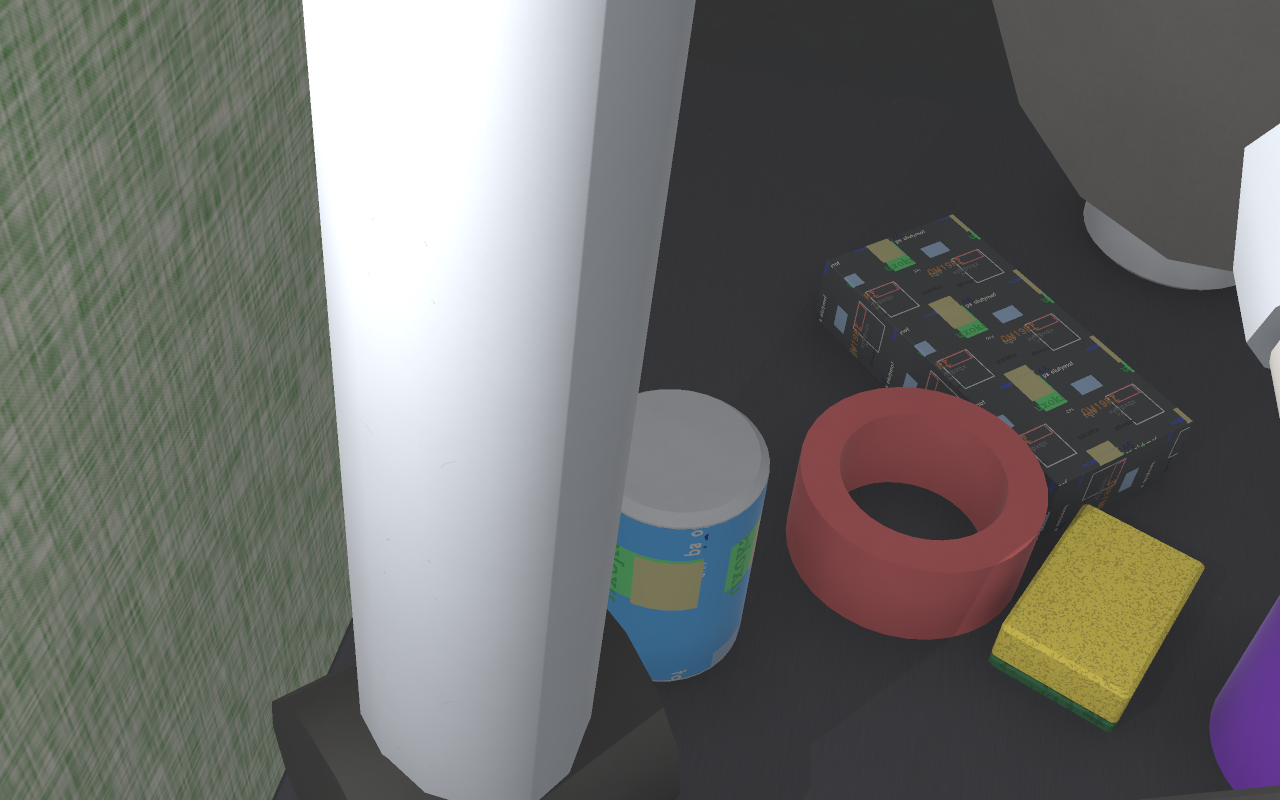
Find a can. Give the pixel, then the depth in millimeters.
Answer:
(687, 530), 554 millimeters

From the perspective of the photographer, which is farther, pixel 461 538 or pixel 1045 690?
pixel 1045 690

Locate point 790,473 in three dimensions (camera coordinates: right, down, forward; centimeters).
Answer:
(7.4, 3.6, 72.0)

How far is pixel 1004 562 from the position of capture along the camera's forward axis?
62.9cm

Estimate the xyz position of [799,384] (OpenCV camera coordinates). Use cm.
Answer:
(8.3, -0.8, 76.5)

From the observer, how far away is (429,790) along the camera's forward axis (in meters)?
0.428

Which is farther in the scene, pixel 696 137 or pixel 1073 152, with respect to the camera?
pixel 696 137

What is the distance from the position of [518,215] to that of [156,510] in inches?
24.94

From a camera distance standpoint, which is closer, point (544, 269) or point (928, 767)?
point (544, 269)

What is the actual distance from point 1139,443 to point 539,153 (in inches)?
20.10

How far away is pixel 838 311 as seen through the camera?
30.73 inches

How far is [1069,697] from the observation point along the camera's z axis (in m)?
0.628

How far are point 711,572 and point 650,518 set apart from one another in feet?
0.136

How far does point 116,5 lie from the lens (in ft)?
2.234

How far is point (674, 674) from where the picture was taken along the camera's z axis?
62.2 centimetres

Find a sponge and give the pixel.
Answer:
[1095, 616]

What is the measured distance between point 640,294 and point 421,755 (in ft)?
0.571

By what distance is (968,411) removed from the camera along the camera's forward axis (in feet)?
2.265

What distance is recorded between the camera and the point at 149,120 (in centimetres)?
73.5
